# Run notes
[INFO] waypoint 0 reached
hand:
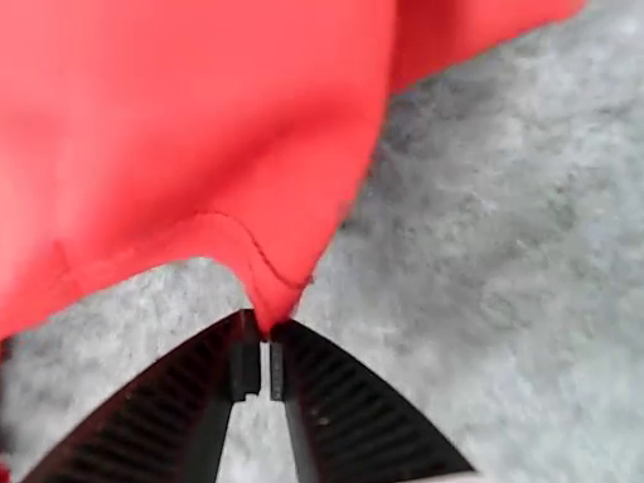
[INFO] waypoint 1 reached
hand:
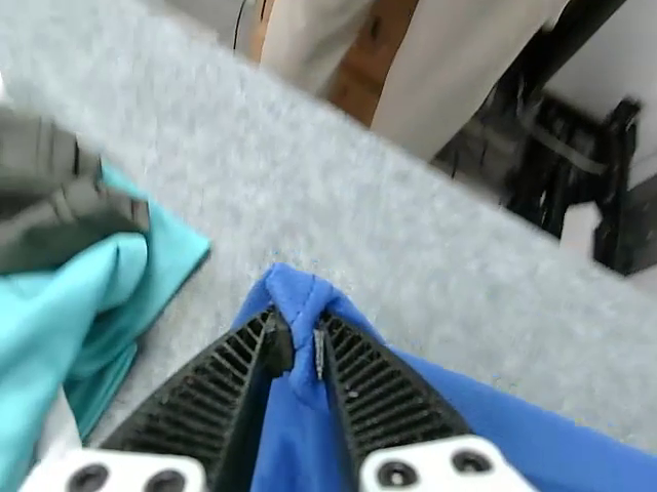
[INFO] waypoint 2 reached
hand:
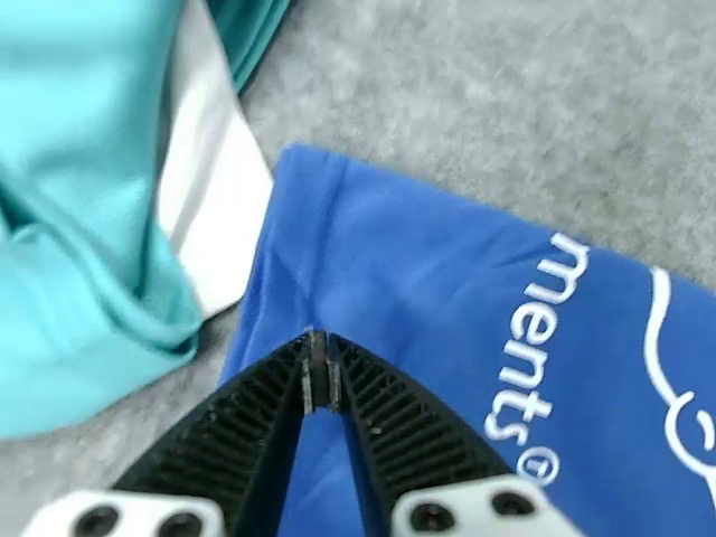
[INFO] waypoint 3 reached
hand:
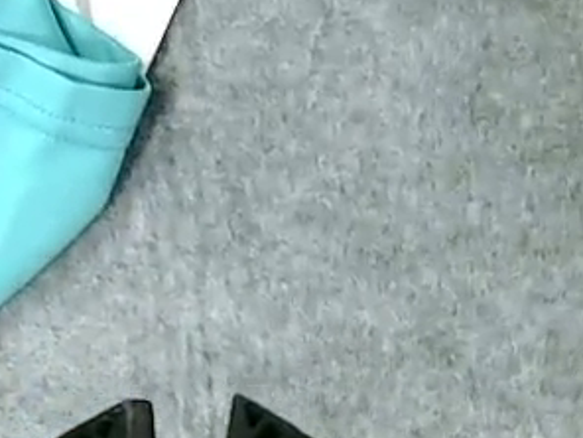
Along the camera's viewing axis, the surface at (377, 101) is 26.5 centimetres out.
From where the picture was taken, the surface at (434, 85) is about 26.4 centimetres away.
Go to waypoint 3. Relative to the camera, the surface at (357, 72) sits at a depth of 26.5 centimetres.
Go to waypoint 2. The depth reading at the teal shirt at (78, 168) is 11.9 centimetres.
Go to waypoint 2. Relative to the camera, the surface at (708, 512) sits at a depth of 15.6 centimetres.
